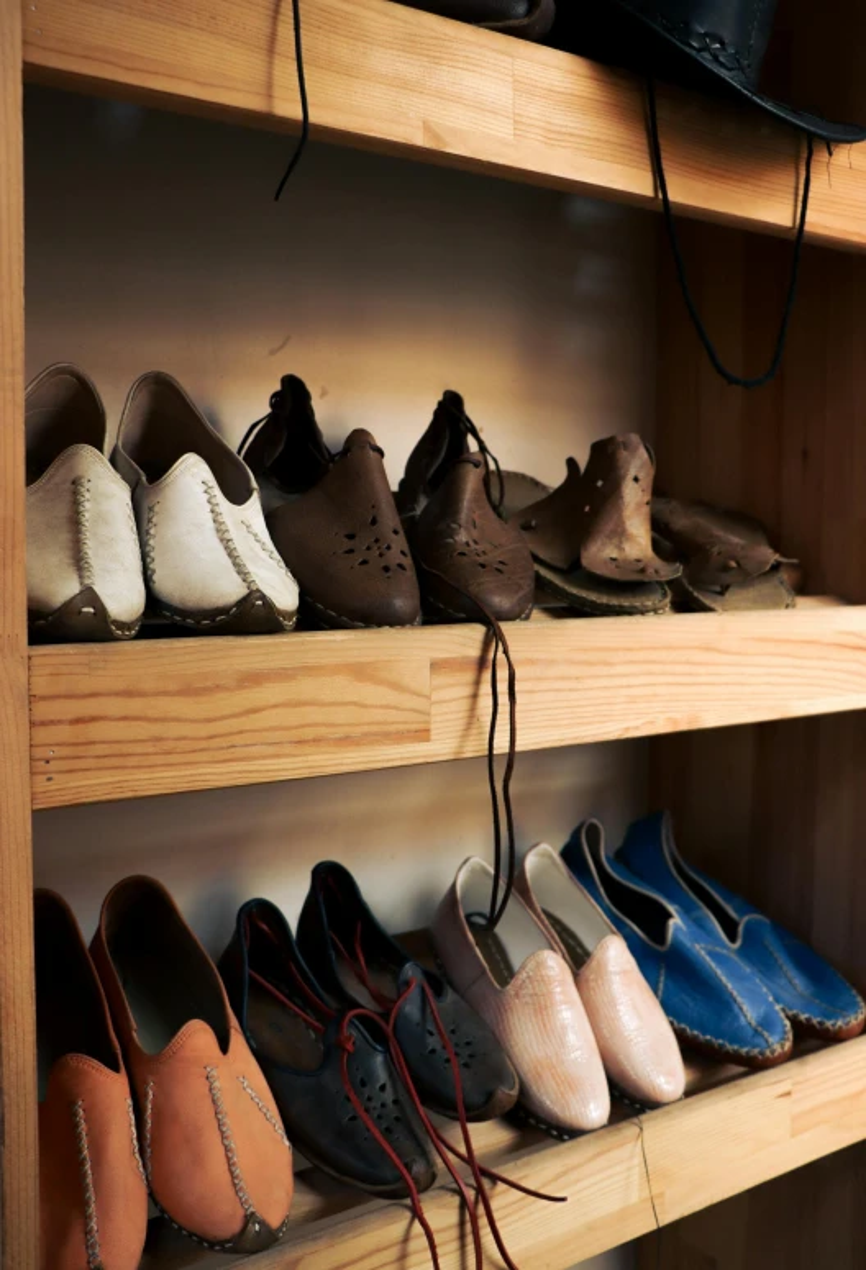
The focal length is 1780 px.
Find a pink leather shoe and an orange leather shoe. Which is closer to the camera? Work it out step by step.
Pink leather shoe: at (525, 1000), depth ≈ 125.5 cm
Orange leather shoe: at (191, 1077), depth ≈ 110.2 cm
Comparison: 110.2 < 125.5
Closer to the camera: orange leather shoe
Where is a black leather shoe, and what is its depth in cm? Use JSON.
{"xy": [322, 1064], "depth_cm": 117.3}
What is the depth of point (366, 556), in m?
1.138
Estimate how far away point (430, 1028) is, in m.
1.205
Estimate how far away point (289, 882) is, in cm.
141.8
